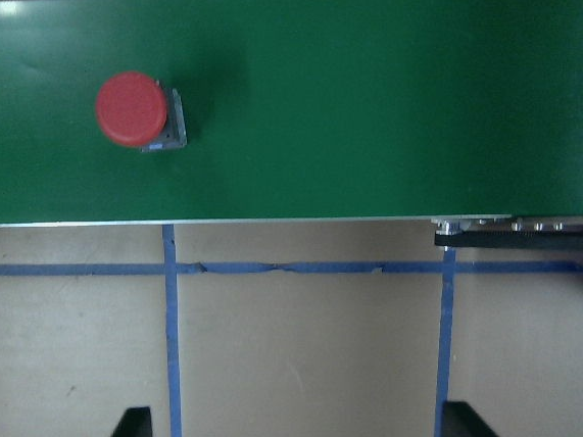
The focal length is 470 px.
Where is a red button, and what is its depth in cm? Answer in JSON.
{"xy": [130, 104], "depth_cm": 25.9}
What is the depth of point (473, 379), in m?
0.408
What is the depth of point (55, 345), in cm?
41.9
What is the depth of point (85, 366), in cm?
42.1
